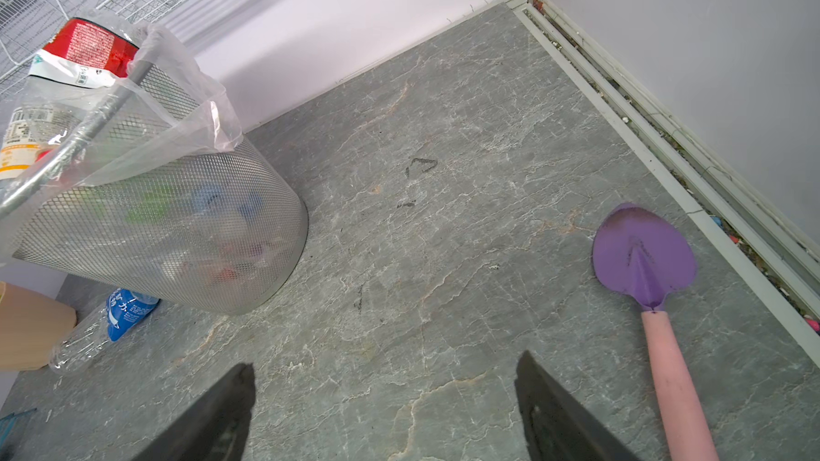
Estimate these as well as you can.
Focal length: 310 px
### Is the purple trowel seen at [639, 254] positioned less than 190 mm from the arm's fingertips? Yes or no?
no

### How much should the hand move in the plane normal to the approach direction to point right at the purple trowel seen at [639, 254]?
right 229 mm and down 72 mm

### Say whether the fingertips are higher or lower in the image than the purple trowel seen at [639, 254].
lower

